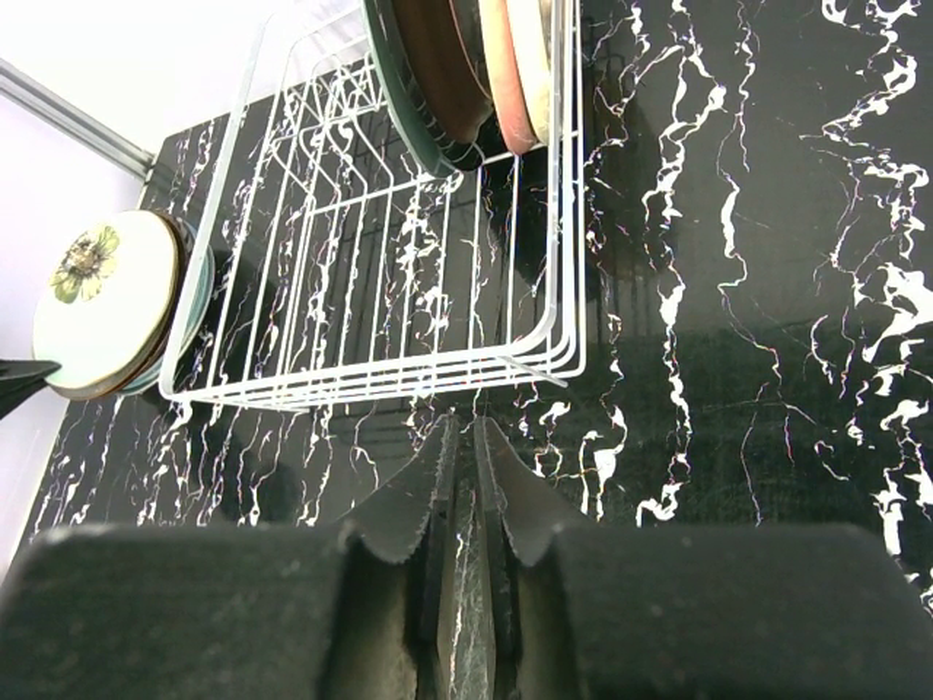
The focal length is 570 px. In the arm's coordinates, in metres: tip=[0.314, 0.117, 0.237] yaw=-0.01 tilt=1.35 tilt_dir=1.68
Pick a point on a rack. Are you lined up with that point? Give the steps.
Rack: pixel (381, 280)
Going straight down, the gripper lands at: (661, 537)
Error right in the picture ≈ -0.205 m
Error up in the picture ≈ 0.234 m
Picture right, in the arm's axes = (cos(yaw), sin(yaw)) = (cos(-0.01), sin(-0.01)) = (1.000, -0.010)
Picture up, in the arm's axes = (-sin(yaw), cos(yaw)) = (0.010, 1.000)
Move = error right * picture right + error up * picture up = -0.205 * (1.000, -0.010) + 0.234 * (0.010, 1.000) = (-0.203, 0.236) m
Target = tip + move = (0.314, 0.117) + (-0.203, 0.236) = (0.111, 0.353) m
Length of the move = sqrt((-0.203)^2 + 0.236^2) = 0.311 m
Lined up (within 0.02 m)? 0.311 >= 0.02, so no
